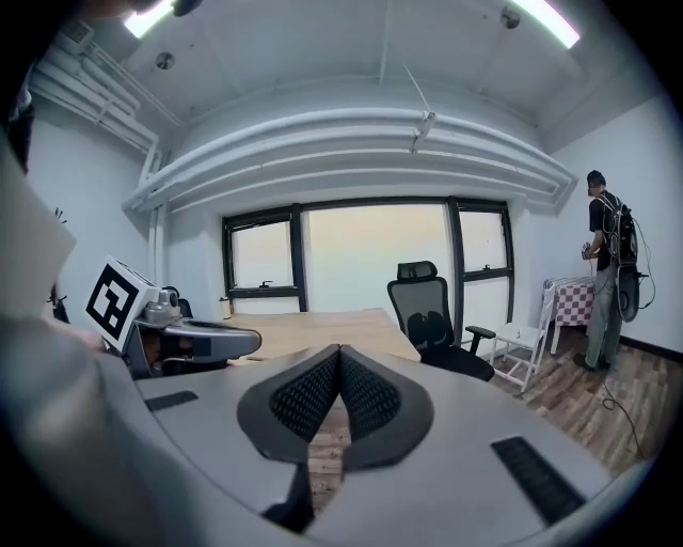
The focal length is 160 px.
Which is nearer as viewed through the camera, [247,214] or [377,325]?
[377,325]

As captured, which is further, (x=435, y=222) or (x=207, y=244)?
(x=435, y=222)

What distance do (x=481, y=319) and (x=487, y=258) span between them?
73.7 centimetres

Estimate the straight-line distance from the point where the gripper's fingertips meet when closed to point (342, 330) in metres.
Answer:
0.827

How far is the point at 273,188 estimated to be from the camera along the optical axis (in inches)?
48.77

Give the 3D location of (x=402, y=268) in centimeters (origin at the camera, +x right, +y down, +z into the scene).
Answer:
(48.5, -0.8, 124.7)

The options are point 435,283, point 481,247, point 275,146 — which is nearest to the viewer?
point 275,146

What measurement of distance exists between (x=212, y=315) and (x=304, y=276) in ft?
3.267

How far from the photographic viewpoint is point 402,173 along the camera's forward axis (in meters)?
1.193

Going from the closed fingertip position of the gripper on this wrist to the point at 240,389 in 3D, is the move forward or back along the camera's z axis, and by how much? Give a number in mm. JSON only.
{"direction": "back", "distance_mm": 58}

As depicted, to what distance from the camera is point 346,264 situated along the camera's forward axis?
153.9 cm

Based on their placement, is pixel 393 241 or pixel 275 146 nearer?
pixel 275 146

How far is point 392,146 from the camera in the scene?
1.007 meters

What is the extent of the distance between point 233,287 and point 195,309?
45.4 cm

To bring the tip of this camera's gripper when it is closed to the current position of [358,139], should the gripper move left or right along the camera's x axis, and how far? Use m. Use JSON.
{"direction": "right", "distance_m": 0.114}

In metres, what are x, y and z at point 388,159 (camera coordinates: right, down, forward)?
(0.387, -0.912, 1.161)

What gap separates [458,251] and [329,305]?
144.9 cm

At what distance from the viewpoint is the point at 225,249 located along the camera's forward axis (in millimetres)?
1529

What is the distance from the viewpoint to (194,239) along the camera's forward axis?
1.258 metres

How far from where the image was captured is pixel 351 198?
4.846ft

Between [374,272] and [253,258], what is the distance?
1253 millimetres

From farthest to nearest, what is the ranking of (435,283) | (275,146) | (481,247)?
1. (481,247)
2. (435,283)
3. (275,146)

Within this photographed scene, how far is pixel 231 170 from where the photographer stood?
39.49 inches

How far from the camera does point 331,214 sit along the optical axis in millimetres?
1536

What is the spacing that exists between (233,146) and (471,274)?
2.405 meters

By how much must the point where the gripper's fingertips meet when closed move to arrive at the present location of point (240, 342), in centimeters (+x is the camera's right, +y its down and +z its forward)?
(-9.3, 1.9, 2.9)

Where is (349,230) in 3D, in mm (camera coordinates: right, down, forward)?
(69, -383, 1536)
